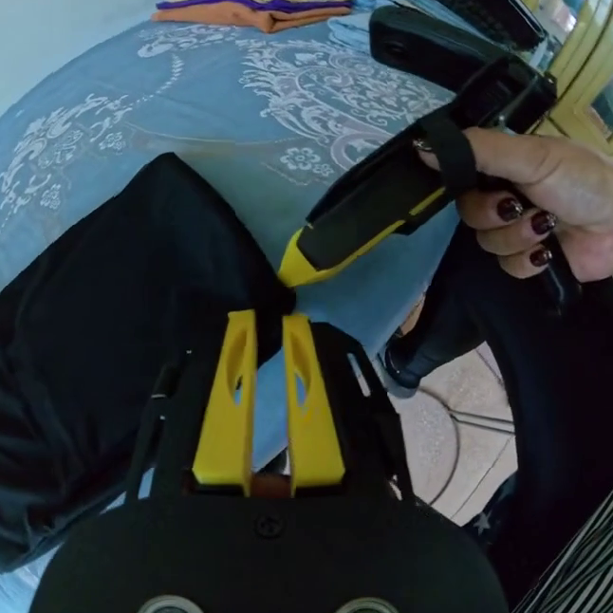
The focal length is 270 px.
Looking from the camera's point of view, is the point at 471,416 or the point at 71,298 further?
the point at 471,416

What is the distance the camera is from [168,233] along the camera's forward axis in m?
0.418

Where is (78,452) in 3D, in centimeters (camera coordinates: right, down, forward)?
(-37.9, 24.4, 29.9)

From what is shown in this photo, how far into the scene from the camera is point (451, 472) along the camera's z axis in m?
1.389

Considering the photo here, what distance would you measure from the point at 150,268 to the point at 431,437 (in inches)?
66.59

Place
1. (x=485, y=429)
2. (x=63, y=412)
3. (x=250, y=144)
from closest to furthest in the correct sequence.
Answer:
1. (x=63, y=412)
2. (x=250, y=144)
3. (x=485, y=429)

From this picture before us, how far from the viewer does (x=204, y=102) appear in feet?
1.801

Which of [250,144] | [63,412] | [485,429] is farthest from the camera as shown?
[485,429]

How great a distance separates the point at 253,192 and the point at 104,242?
30.2 cm

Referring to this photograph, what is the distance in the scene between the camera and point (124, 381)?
0.350 meters

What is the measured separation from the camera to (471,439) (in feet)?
4.795

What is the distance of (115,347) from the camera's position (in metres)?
0.361

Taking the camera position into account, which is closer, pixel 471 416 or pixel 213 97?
pixel 213 97

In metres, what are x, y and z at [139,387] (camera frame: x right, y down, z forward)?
(-0.260, 0.126, 0.353)

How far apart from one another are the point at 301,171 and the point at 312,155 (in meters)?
0.056

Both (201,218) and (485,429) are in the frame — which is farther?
(485,429)

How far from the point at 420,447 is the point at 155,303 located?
5.322ft

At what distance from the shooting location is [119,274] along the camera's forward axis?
391mm

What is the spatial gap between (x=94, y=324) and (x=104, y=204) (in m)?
0.258

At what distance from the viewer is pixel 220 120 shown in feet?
1.742

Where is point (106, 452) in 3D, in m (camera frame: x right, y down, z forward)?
(-0.318, 0.235, 0.311)

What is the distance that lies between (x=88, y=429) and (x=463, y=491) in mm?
2037

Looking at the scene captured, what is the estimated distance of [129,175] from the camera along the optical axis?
0.470 meters
